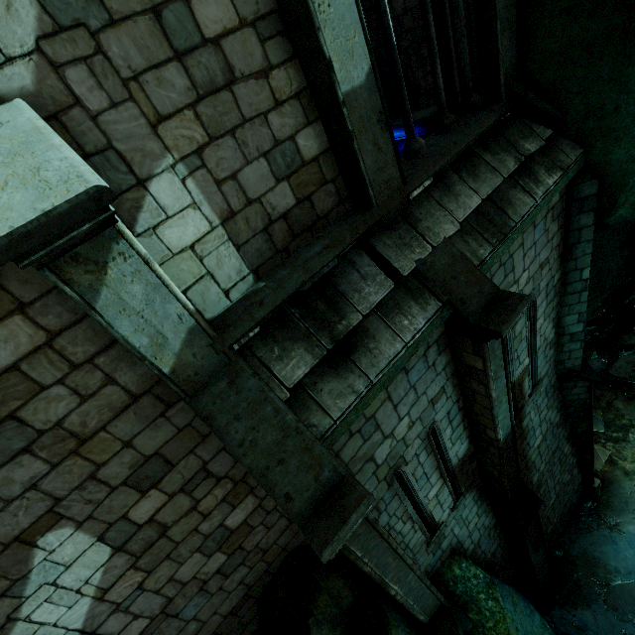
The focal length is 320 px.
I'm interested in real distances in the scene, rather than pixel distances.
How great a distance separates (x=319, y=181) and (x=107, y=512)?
4.51m

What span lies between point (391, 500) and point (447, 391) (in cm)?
201

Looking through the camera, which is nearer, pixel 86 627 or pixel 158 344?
pixel 158 344

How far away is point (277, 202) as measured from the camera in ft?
12.1

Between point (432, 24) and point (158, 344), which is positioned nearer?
point (158, 344)

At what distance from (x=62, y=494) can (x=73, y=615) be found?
1.65m

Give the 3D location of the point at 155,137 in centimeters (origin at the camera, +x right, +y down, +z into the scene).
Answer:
(-145, -161, 283)

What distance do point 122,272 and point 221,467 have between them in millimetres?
2899

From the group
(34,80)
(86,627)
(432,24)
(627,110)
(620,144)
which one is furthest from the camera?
(620,144)

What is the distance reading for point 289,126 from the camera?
353cm

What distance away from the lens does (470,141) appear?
16.0 feet

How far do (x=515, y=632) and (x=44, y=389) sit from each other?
9.60 m

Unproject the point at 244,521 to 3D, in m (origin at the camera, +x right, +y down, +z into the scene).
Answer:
(-1.09, 3.05, 4.74)

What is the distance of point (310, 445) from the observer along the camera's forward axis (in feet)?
10.9

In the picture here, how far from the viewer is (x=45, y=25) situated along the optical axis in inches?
89.6

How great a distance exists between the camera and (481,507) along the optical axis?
8.00 metres

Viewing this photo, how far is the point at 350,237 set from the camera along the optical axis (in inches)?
154

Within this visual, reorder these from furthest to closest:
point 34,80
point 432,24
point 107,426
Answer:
1. point 432,24
2. point 107,426
3. point 34,80

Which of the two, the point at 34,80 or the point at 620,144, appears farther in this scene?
the point at 620,144

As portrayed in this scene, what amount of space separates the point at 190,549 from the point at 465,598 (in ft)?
21.2

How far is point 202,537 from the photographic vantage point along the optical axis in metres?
4.36

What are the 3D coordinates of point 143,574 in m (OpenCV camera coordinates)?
(-2.17, 3.21, 3.96)

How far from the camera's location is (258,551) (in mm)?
5102
